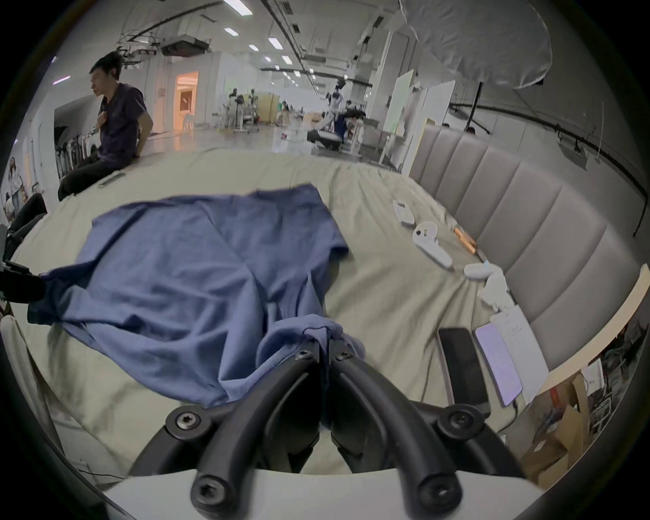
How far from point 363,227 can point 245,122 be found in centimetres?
621.4

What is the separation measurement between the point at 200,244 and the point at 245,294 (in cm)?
14.4

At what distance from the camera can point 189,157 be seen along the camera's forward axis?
64.1 cm

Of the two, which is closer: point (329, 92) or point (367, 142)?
point (329, 92)

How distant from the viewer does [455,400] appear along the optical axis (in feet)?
0.545

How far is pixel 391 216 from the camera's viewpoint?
0.503 m

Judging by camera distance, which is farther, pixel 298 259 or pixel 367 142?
pixel 367 142

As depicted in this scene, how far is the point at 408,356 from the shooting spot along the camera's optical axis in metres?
0.217

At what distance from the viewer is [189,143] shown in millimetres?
3078

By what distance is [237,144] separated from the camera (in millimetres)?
3111

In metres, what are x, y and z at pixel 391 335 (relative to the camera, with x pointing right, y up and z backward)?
(0.089, -0.101, -0.238)

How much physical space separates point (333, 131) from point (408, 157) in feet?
5.703

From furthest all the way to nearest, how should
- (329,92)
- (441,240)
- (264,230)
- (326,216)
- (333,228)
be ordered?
(329,92) > (441,240) > (326,216) > (333,228) > (264,230)

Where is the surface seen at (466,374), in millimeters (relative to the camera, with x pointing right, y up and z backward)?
(203, -165, -195)

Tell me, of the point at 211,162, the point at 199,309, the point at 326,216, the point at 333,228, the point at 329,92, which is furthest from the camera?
the point at 329,92

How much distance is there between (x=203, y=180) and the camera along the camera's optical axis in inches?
18.55

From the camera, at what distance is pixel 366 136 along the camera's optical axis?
440.4cm

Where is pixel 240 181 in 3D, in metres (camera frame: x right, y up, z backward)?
(-0.250, 0.233, -0.501)

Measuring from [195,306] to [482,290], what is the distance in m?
0.517

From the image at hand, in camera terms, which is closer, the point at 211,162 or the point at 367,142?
the point at 211,162

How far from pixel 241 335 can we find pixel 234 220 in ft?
0.821

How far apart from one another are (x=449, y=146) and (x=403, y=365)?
840mm

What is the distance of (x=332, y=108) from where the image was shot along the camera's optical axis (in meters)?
2.916
